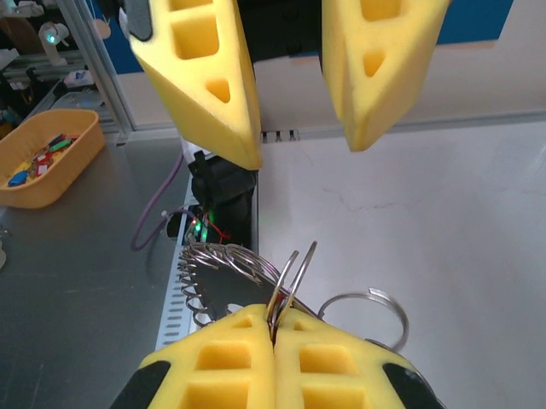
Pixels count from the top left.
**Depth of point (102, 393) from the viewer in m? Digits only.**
0.379

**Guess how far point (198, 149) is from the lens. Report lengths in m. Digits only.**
0.427

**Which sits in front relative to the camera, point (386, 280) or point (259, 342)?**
point (259, 342)

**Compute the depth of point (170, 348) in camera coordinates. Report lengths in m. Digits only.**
0.069

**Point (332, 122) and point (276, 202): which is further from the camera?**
point (332, 122)

